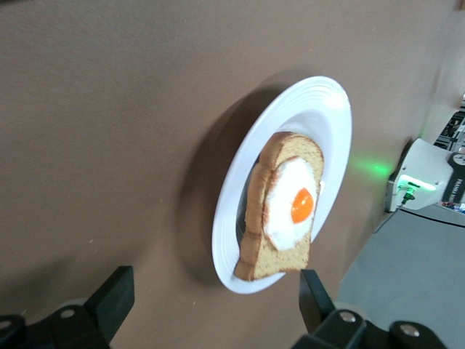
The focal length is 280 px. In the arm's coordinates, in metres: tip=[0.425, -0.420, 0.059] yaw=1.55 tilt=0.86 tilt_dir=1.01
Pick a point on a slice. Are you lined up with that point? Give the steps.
Slice: at (260, 261)
Going straight down, the gripper lands at: (153, 231)
Error right in the picture ≈ 0.070 m
Error up in the picture ≈ -0.050 m
Picture right, in the arm's axes = (cos(yaw), sin(yaw)) = (cos(1.55), sin(1.55)) = (0.021, 1.000)
Picture up, in the arm's axes = (-sin(yaw), cos(yaw)) = (-1.000, 0.021)
Move = error right · picture right + error up · picture up = 0.070 · (0.021, 1.000) + (-0.050) · (-1.000, 0.021) = (0.051, 0.069) m
New position = tip + move = (0.425, -0.420) + (0.051, 0.069) = (0.476, -0.351) m
Length of the move = √(0.051² + 0.069²) = 0.086 m
Lined up (within 0.02 m)? 0.086 ≥ 0.02, so no
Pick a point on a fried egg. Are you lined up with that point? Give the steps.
Fried egg: at (291, 196)
Going straight down, the gripper lands at: (153, 231)
Error right in the picture ≈ 0.114 m
Error up in the picture ≈ -0.005 m (as if seen from straight overhead; perspective puts the point's pixel above the landing spot)
Picture right, in the arm's axes = (cos(yaw), sin(yaw)) = (cos(1.55), sin(1.55)) = (0.021, 1.000)
Picture up, in the arm's axes = (-sin(yaw), cos(yaw)) = (-1.000, 0.021)
Move = error right · picture right + error up · picture up = 0.114 · (0.021, 1.000) + (-0.005) · (-1.000, 0.021) = (0.007, 0.114) m
New position = tip + move = (0.425, -0.420) + (0.007, 0.114) = (0.432, -0.306) m
Length of the move = √(0.007² + 0.114²) = 0.114 m
Lined up (within 0.02 m)? 0.114 ≥ 0.02, so no
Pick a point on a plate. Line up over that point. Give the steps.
Plate: at (312, 109)
Going straight down, the gripper lands at: (153, 231)
Error right in the picture ≈ 0.155 m
Error up in the picture ≈ 0.065 m
Picture right, in the arm's axes = (cos(yaw), sin(yaw)) = (cos(1.55), sin(1.55)) = (0.021, 1.000)
Picture up, in the arm's axes = (-sin(yaw), cos(yaw)) = (-1.000, 0.021)
Move = error right · picture right + error up · picture up = 0.155 · (0.021, 1.000) + 0.065 · (-1.000, 0.021) = (-0.062, 0.156) m
New position = tip + move = (0.425, -0.420) + (-0.062, 0.156) = (0.363, -0.264) m
Length of the move = √((-0.062)² + 0.156²) = 0.168 m
Lined up already (within 0.02 m)? 0.168 ≥ 0.02, so no
